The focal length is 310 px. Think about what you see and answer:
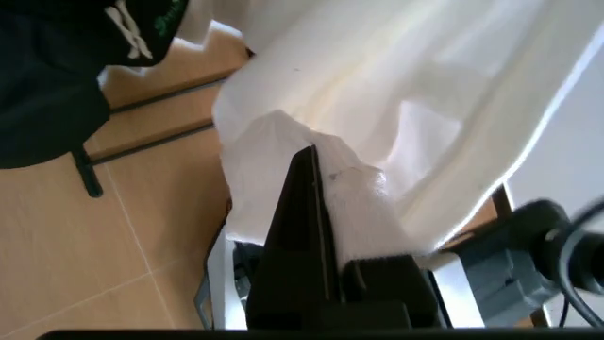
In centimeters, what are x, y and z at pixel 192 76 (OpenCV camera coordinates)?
(-42.6, -37.1, 125.4)

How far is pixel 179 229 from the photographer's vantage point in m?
1.221

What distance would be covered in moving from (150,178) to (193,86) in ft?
1.323

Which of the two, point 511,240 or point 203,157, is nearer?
point 511,240

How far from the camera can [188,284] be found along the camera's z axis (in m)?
1.213

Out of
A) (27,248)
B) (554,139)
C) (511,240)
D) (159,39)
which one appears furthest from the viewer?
(554,139)

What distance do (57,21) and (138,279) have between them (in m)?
1.087

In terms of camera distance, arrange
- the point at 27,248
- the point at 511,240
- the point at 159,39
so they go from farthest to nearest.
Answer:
the point at 27,248 > the point at 159,39 > the point at 511,240

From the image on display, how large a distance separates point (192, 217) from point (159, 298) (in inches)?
12.90

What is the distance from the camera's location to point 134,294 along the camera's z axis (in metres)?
1.158

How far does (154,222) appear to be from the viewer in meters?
1.197

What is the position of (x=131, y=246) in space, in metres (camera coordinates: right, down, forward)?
(-0.627, 0.296, 1.169)

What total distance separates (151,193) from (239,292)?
1.708 ft

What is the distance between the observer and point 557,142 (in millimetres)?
1309

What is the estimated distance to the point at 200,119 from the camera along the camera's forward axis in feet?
4.121

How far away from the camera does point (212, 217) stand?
1.259m

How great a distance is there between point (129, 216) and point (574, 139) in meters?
1.787

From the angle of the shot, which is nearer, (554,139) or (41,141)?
(41,141)

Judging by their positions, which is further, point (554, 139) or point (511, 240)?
point (554, 139)

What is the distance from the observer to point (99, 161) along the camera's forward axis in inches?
45.11

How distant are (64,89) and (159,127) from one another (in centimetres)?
88.7

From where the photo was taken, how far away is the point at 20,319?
1058 mm

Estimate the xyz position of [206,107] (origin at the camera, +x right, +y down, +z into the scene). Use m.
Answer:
(-0.370, -0.250, 1.260)
